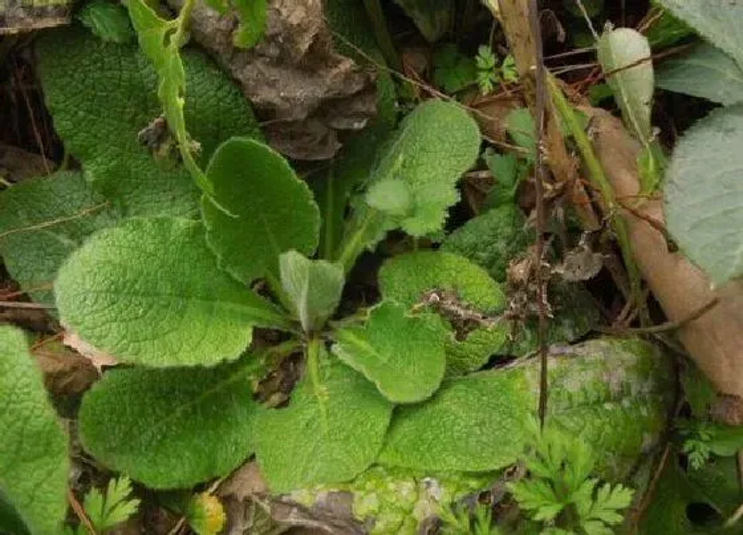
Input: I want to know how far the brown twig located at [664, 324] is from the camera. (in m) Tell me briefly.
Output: 0.665 m or so.
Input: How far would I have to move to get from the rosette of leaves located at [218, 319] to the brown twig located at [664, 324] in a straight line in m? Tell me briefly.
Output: Somewhere around 0.198 m.
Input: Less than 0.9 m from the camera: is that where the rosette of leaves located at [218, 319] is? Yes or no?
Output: yes
